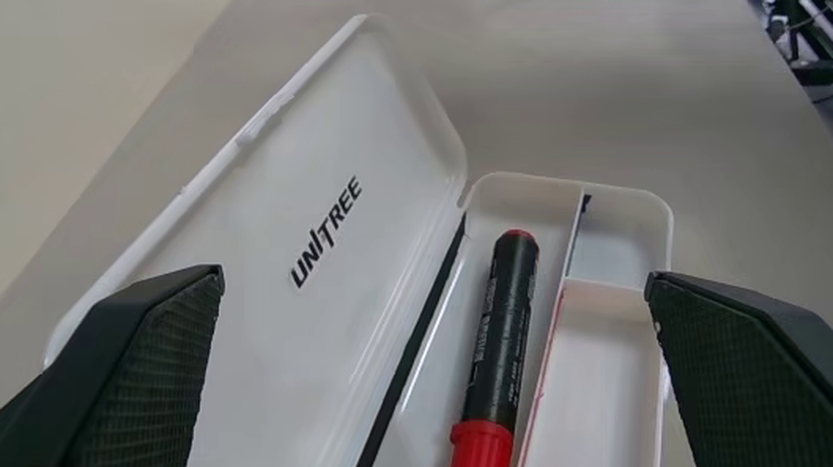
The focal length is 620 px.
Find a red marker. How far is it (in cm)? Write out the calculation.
Location: (488, 379)
Opposite edges: (470, 382), (520, 389)
Size in the image = √((520 − 470)² + (389 − 382)²) = 50 px
Physical size ≈ 1.7 cm
Depth = focal length × physical size / size in the image = 620 × 1.7 / 50 = 21.1 cm
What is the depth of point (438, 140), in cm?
28.3
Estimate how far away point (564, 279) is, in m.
0.24
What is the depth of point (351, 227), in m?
0.23
